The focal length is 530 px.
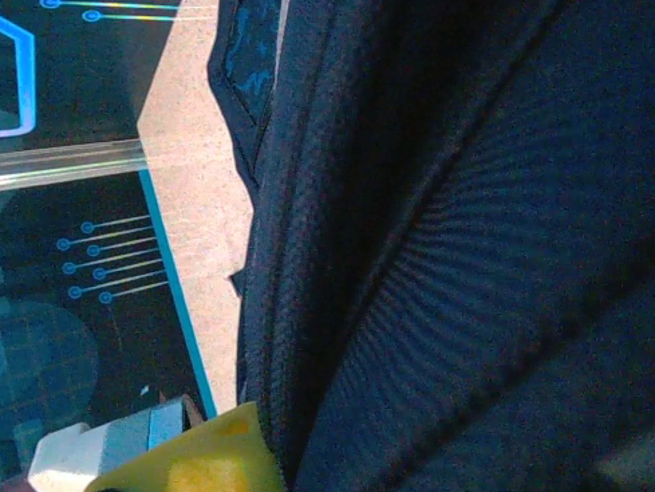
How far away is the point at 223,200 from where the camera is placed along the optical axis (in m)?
0.535

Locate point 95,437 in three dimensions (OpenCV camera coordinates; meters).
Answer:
(-0.061, 0.050, 0.135)

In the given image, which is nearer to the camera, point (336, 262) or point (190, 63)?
point (336, 262)

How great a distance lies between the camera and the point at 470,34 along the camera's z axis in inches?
2.52

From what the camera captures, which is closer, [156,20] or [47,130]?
[156,20]

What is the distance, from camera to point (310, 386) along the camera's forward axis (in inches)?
2.89

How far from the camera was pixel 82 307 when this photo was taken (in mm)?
745

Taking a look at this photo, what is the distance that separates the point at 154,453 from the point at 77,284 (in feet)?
2.497

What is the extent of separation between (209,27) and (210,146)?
4.60 inches

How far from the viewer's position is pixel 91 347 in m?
0.738

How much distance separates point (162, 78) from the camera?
2.030 feet

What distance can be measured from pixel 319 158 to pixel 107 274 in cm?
78.3

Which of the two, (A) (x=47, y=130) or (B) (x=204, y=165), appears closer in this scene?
(B) (x=204, y=165)

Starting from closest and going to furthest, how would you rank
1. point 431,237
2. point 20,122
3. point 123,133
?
1. point 431,237
2. point 20,122
3. point 123,133

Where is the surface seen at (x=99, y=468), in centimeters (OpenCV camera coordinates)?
(-5.5, 5.3, 12.4)

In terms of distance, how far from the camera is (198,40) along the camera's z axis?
19.85 inches

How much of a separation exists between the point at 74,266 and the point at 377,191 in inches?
30.83

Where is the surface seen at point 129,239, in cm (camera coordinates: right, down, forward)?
(-31.0, -1.0, 80.4)

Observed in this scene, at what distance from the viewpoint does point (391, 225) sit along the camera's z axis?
69 mm

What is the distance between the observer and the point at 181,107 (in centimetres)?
58.5

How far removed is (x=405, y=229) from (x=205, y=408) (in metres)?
0.786

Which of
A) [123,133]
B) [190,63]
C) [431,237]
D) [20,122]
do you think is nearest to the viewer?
[431,237]

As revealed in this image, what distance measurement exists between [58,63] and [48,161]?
0.751ft
